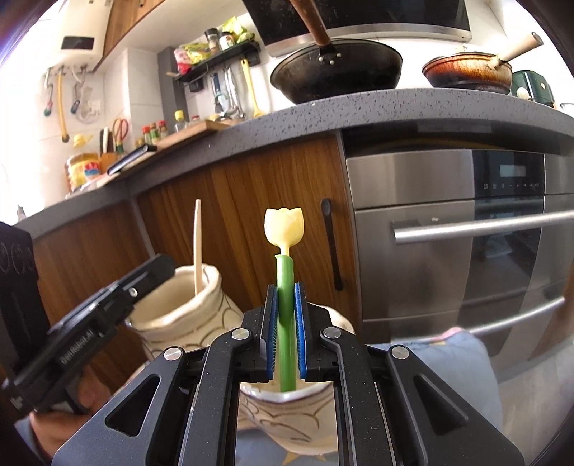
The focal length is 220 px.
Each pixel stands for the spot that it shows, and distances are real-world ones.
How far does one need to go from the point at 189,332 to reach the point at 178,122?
33.36 inches

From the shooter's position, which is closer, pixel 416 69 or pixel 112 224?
pixel 112 224

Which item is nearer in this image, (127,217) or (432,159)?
(432,159)

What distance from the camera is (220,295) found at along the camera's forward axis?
5.64 inches

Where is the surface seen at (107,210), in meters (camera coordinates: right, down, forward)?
(-0.398, -0.059, 0.367)

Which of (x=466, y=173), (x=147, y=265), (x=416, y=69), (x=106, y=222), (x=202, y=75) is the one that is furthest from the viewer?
(x=202, y=75)

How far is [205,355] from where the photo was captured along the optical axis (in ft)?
0.229

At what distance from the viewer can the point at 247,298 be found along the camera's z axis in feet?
1.437

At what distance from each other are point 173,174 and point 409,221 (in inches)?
15.63

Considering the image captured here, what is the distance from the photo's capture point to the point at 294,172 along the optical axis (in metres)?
0.314

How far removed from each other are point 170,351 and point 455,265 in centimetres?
38.9

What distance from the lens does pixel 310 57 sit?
344 mm

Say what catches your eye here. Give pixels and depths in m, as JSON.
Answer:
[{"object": "stainless oven", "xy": [448, 233], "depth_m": 0.236}, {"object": "tulip-topped utensil", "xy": [284, 229], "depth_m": 0.136}]

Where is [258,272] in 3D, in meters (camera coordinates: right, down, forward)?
(-0.054, 0.066, 0.403)

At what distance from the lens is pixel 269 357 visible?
0.070 meters

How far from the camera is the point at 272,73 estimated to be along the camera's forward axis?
433mm

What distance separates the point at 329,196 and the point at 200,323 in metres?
0.250

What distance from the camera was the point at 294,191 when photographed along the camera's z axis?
325mm
